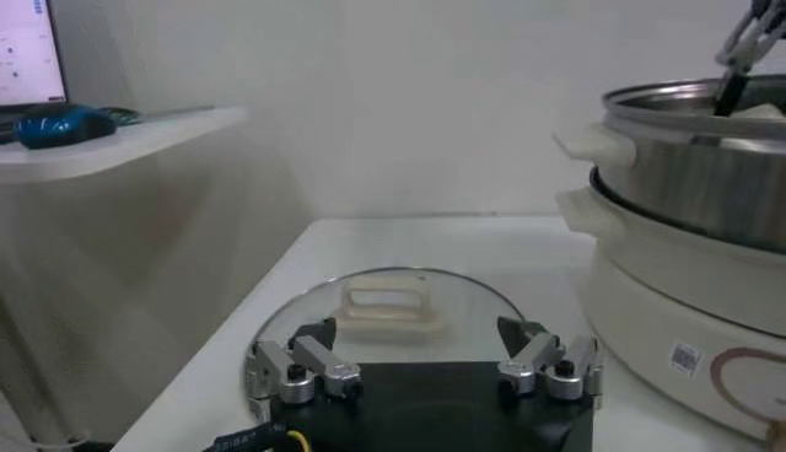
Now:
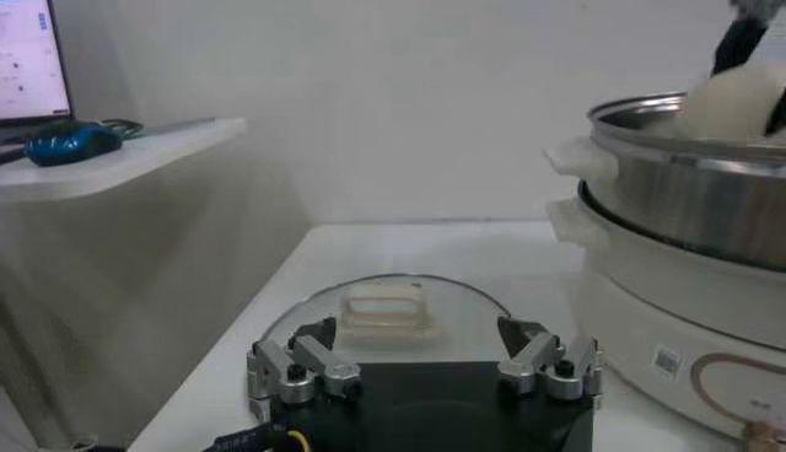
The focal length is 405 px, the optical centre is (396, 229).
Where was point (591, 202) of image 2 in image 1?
[604, 190]
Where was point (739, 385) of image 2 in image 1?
[764, 381]
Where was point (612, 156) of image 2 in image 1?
[628, 139]
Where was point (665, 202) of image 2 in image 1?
[685, 186]
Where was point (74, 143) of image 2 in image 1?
[65, 124]
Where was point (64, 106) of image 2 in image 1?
[60, 93]
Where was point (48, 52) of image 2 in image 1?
[43, 37]
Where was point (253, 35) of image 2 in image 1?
[254, 22]
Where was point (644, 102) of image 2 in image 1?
[658, 89]
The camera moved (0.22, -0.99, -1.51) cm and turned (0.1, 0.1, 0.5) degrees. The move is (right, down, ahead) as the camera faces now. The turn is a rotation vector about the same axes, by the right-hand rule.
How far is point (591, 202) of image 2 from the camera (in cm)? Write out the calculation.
Same point in image 1: (604, 190)
Lens distortion: small
Without the rotation = (604, 190) rotated by (-0.1, -0.1, -0.5) degrees = (603, 189)
Shift in y = 189 - 202 = -13 px
Pixels from centre = 189 - 229 = -40 px
Depth = (focal length * move down - pixels from centre * move ahead) / shift = (405 * (-0.99) - (-40) * (-1.51)) / (-13) = (-400.95 - 60.4) / (-13) = -461.35 / (-13) = 35.5 cm
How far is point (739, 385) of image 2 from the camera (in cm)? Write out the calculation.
Same point in image 1: (764, 381)
Lens distortion: small
Without the rotation = (764, 381) rotated by (-0.1, -0.1, -0.5) degrees = (764, 378)
Shift in x = 764 - 739 = 25 px
Pixels from centre = 764 - 396 = 368 px
Depth = (focal length * move right - pixels from centre * move ahead) / shift = (405 * 0.22 - 368 * (-1.51)) / 25 = (89.1 - (-555.68)) / 25 = 644.78 / 25 = 25.8 cm
